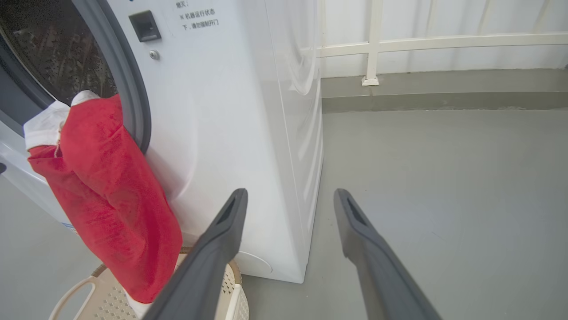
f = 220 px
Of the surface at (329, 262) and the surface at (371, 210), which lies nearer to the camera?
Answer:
the surface at (329, 262)
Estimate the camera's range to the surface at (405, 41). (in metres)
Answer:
0.797 m
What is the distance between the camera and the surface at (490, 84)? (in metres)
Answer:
0.801 m
